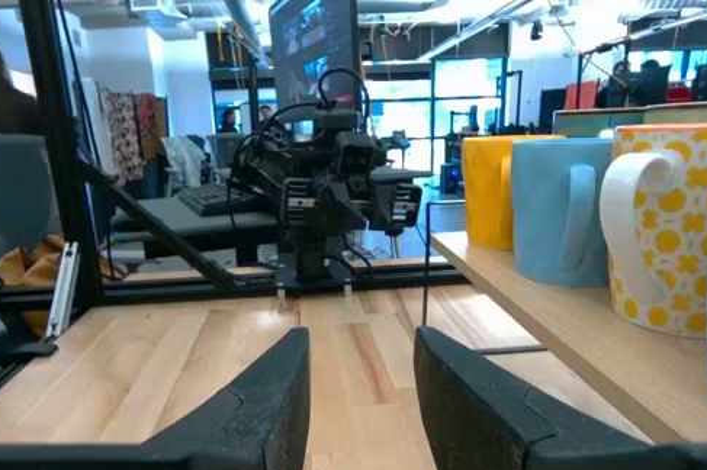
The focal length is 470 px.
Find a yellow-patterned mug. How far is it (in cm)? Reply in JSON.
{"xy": [661, 186], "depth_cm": 21.9}
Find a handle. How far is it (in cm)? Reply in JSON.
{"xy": [582, 180], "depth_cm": 28.1}
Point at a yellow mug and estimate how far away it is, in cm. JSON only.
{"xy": [487, 150], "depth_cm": 41.5}
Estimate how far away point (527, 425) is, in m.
0.063
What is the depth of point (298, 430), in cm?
8.5
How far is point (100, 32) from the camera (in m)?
5.271
